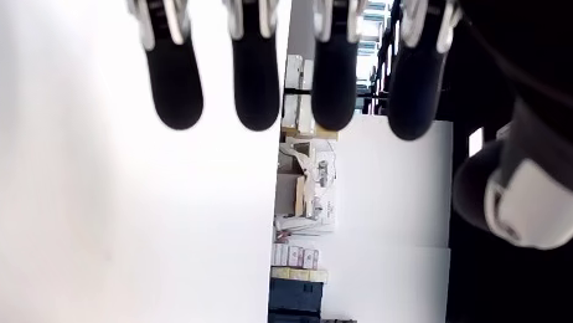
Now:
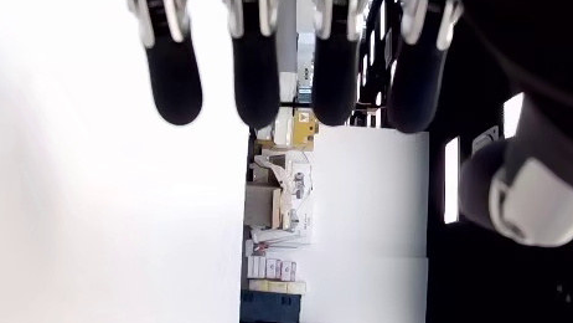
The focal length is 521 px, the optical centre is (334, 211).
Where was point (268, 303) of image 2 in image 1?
[290, 291]
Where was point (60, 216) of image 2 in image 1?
[101, 176]
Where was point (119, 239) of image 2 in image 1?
[158, 206]
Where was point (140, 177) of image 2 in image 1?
[180, 145]
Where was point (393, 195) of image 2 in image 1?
[416, 185]
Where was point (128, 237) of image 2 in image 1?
[167, 206]
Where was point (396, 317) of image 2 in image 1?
[417, 307]
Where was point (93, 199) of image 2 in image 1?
[135, 162]
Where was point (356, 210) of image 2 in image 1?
[379, 199]
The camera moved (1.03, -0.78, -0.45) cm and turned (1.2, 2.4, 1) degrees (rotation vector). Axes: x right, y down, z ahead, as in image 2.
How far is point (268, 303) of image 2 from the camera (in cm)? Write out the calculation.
Same point in image 1: (290, 291)
Lens distortion: small
Corrected for the turn = (290, 291) rotated by (-1.2, -2.4, -1) degrees = (269, 304)
Disparity in x = 269 - 268 = 1 px, too small to triangulate
Depth by eye ~ 340.9 cm
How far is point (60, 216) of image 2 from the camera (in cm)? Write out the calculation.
Same point in image 1: (101, 176)
Lens distortion: too large to triangulate
Depth by eye ~ 14.2 cm
